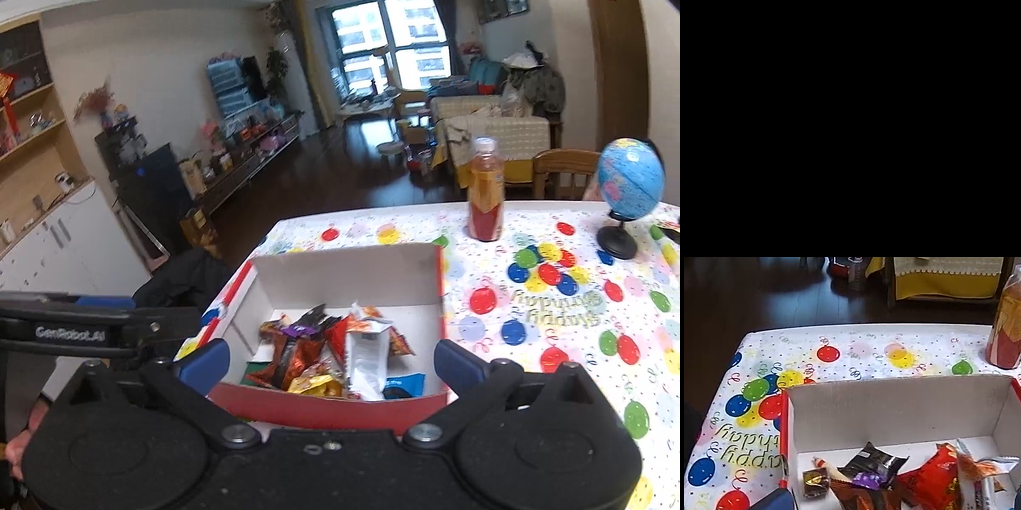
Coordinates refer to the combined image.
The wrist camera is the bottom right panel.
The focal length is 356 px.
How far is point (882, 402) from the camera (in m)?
0.419
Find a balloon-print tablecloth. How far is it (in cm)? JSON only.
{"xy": [861, 349], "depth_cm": 62.7}
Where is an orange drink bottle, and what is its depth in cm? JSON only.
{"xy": [1013, 318], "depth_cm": 56.6}
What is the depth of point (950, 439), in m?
0.485
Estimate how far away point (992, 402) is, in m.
0.453
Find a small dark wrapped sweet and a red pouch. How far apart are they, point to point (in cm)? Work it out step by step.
Small dark wrapped sweet: pixel (814, 485), depth ≈ 38.1 cm
Red pouch: pixel (935, 486), depth ≈ 36.9 cm
Gap in the image plane ≈ 13.3 cm
Depth gap = 38.1 - 36.9 = 1.2 cm
Distance = sqrt(gap in the image plane^2 + depth gap^2) = sqrt(13.3^2 + 1.2^2) = 13.4 cm
